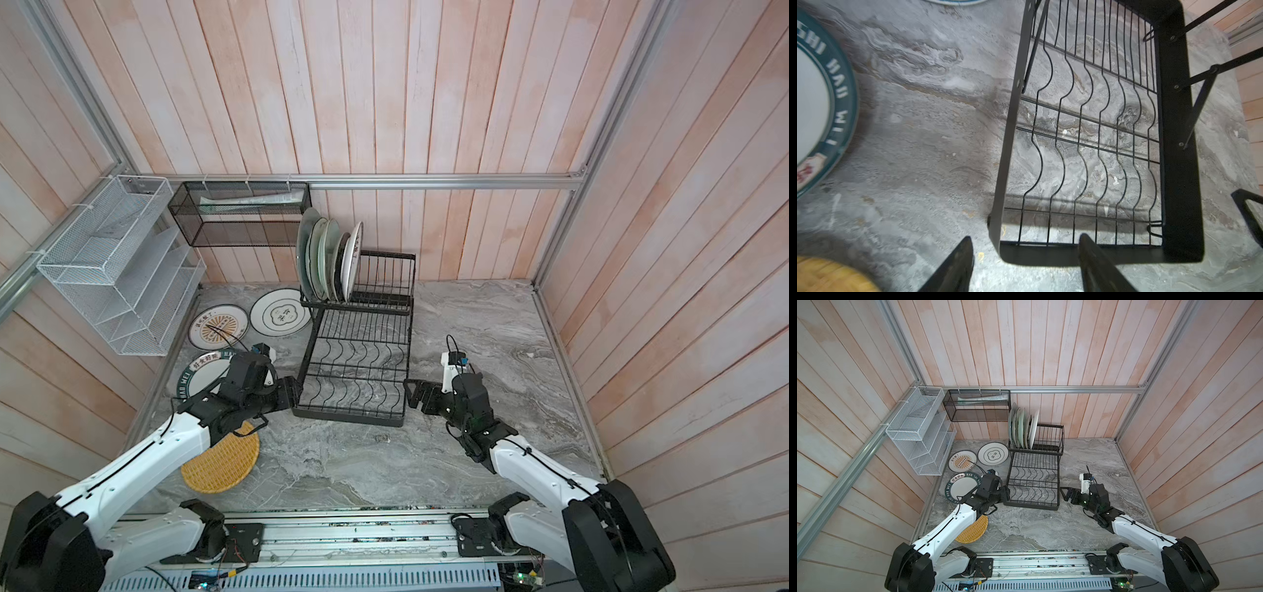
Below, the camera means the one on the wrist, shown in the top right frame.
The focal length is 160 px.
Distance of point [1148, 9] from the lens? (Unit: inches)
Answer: 12.4 inches.
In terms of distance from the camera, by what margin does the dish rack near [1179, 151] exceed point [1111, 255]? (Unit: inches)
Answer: 2.6 inches.
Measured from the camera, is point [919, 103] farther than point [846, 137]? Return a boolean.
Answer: True
